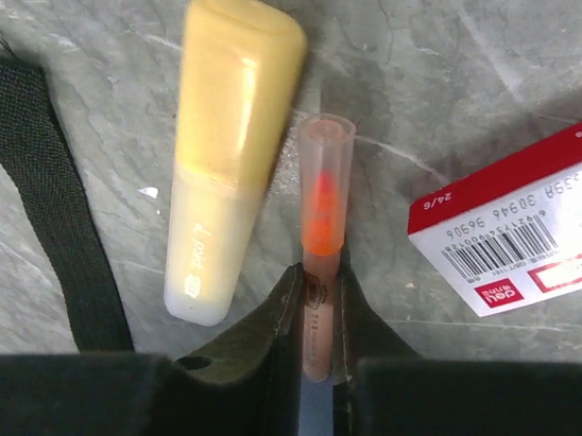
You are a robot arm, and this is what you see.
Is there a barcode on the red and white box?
Yes, a barcode is printed on the box.

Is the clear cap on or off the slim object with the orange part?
The clear cap is on, covering the orange part.

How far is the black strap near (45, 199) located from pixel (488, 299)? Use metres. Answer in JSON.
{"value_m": 0.146}

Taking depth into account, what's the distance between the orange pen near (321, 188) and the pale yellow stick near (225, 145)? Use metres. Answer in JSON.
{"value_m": 0.025}

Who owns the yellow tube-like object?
The photo can't tell.

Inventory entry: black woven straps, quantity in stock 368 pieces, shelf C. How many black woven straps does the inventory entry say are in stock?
The entry lists 368 pieces in stock.

